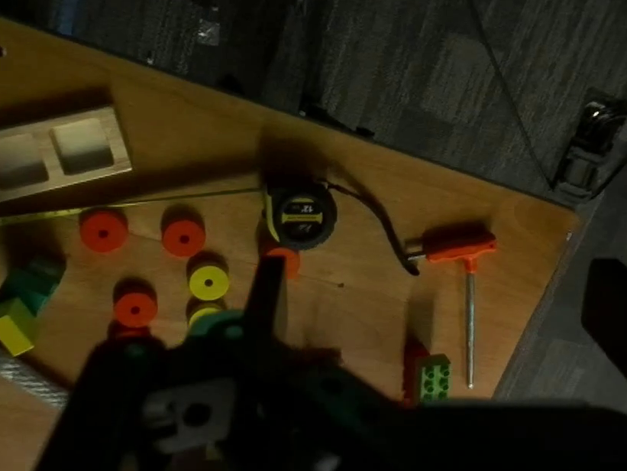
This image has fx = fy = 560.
How wide does the orange-red disc at (105,223) measure? A rough figure will do. Tell me briefly.
Roughly 4 centimetres.

